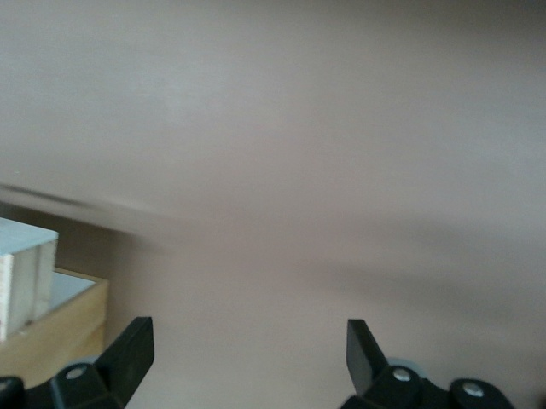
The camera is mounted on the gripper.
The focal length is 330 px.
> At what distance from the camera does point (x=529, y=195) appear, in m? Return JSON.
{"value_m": 0.440}
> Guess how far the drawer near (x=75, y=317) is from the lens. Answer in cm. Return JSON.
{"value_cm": 47.2}
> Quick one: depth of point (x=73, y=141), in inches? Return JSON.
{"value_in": 19.7}
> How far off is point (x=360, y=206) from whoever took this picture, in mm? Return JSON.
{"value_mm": 468}
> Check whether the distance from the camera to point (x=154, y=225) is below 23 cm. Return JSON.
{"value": false}
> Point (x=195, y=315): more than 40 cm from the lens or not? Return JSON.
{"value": true}
